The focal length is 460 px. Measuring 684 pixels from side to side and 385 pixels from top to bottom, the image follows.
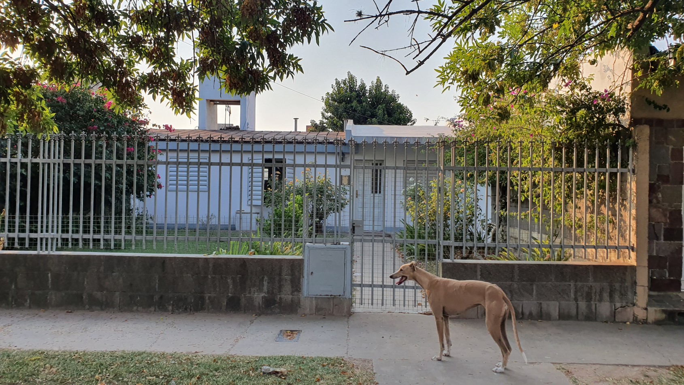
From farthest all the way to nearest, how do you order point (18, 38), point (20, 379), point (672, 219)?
1. point (672, 219)
2. point (18, 38)
3. point (20, 379)

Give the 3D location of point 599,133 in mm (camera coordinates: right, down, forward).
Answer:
(3372, -767, 6078)

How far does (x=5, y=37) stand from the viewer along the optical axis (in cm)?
482

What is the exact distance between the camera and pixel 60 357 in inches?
173

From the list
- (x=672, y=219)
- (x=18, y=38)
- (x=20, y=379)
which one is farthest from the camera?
(x=672, y=219)

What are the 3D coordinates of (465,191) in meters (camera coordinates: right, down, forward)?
(1.56, -0.01, 5.87)

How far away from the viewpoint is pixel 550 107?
6.46m

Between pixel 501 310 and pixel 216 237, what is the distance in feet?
11.7

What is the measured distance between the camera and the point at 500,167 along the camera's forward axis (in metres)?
5.95

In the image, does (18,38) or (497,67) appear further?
(497,67)

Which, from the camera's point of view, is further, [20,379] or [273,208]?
[273,208]

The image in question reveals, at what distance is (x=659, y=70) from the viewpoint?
220 inches

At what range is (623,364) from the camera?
15.0ft

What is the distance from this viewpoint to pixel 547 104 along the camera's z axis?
6547 millimetres

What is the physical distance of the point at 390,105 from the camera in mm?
29375

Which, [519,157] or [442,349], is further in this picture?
[519,157]

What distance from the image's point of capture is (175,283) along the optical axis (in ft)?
19.4

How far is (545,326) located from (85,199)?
956 cm

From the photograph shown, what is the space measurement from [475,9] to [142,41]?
3.97 meters

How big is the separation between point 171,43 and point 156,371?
3.92 meters

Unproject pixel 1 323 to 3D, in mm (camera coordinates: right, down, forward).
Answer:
(-4007, 1541, 5453)

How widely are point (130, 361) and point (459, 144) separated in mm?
4444

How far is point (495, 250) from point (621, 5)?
3443 mm
